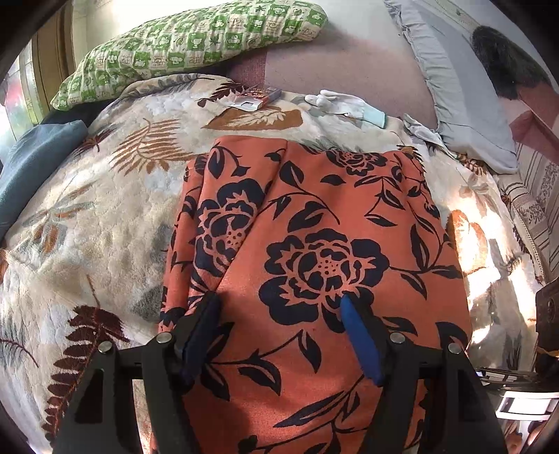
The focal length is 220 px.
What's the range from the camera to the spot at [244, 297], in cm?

10.6

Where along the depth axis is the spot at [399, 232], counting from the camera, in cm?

14.0

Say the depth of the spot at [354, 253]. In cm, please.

12.9

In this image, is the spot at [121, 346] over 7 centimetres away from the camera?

yes

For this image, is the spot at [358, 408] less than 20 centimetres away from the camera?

yes

